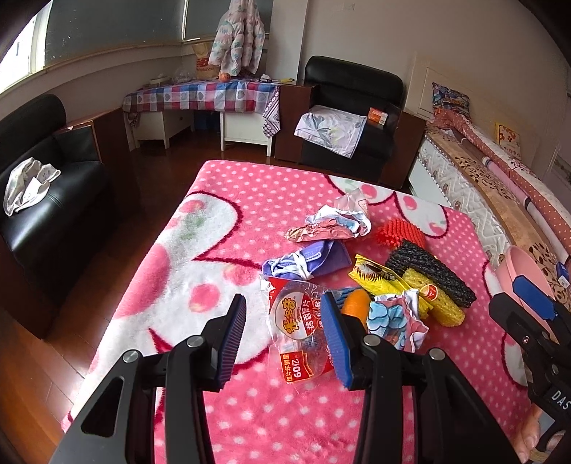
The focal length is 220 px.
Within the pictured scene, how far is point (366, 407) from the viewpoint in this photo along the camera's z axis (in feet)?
0.16

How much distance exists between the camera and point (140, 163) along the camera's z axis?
1407 millimetres

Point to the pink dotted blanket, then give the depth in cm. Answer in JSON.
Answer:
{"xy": [221, 244], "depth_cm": 24.6}

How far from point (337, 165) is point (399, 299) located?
1.36m

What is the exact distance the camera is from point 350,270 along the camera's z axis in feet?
0.79

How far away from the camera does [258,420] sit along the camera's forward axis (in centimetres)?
12.1

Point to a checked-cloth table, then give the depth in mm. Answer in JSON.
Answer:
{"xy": [203, 99], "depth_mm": 1256}

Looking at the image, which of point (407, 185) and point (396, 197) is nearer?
point (396, 197)

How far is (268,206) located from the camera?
1.001 ft

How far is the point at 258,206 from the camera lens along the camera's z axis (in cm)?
30.3

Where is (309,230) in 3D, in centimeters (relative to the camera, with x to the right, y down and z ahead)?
(2.6, -0.2, 23.9)

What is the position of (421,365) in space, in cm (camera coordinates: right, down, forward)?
(5.2, 5.0, 6.2)

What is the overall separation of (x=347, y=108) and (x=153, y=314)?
1734mm

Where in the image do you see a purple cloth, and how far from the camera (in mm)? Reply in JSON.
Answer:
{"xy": [308, 264], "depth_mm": 213}

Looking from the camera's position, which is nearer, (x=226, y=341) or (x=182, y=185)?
(x=226, y=341)

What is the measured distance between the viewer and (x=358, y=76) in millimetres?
1394

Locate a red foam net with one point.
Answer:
(399, 233)

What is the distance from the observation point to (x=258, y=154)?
1575 mm

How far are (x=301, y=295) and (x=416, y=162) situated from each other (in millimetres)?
1468

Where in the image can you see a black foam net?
(432, 273)

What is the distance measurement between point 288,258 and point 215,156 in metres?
1.50

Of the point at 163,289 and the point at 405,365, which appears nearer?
the point at 405,365
